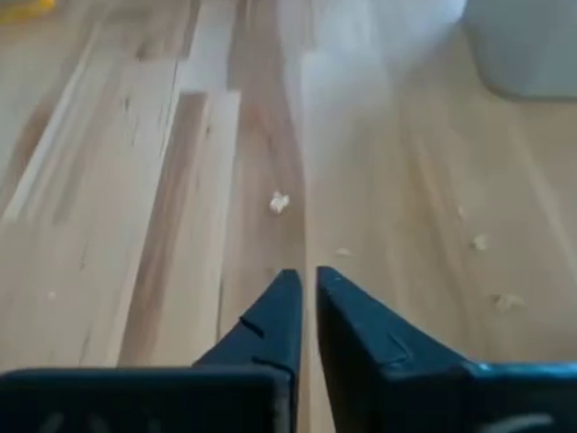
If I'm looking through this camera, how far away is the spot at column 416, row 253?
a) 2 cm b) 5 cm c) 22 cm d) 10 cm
c
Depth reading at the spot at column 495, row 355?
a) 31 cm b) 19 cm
b
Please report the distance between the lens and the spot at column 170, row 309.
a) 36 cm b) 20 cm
b
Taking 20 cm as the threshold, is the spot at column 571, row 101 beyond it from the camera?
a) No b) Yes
b
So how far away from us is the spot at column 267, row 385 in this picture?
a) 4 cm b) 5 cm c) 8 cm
a
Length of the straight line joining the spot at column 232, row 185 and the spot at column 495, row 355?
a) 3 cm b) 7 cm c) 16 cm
c
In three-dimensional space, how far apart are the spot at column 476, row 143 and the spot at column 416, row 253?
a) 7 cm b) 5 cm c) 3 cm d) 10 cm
d
